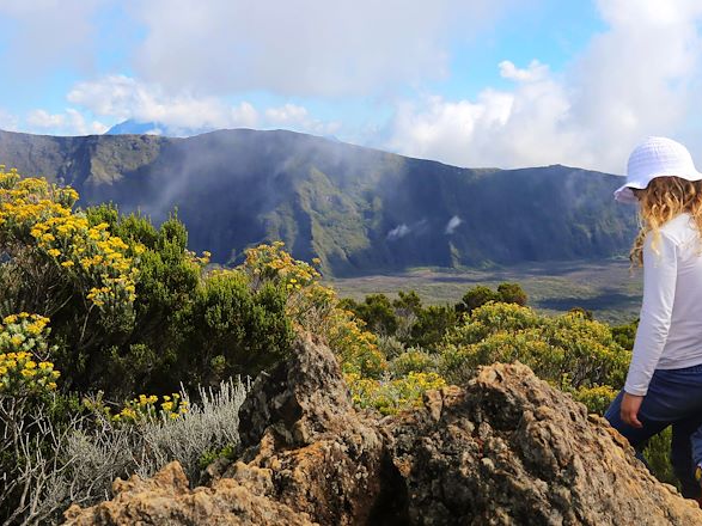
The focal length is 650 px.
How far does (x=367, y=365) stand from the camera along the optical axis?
8.36m

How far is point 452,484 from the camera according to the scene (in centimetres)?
214

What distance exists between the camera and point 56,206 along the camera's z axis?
17.8ft

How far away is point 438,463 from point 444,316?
15.4 metres

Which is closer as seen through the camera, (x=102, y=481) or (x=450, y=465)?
(x=450, y=465)

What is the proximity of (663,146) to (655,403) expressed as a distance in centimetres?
124

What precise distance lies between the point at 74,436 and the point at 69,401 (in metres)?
0.48

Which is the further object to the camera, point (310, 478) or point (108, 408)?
point (108, 408)

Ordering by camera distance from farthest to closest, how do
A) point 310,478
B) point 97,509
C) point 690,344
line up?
point 690,344 → point 310,478 → point 97,509

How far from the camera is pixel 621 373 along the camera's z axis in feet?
23.4

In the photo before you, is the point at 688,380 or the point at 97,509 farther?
the point at 688,380

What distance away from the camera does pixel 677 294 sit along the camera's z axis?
3.02 m

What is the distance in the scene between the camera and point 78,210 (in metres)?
6.49

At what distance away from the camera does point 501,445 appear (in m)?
2.13

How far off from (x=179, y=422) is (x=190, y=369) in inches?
67.1

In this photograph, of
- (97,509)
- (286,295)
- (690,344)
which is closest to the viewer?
(97,509)

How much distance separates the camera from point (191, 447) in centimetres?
427

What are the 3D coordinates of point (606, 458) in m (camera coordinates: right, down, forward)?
(0.86, 0.66, 2.13)

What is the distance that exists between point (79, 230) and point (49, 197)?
4.28 ft

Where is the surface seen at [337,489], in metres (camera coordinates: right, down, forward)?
(-0.05, 0.83, 2.36)

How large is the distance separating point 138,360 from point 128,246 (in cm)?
100

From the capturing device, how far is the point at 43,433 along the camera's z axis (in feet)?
15.7

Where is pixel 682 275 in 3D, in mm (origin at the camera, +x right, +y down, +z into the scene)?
(1576, 60, 2999)
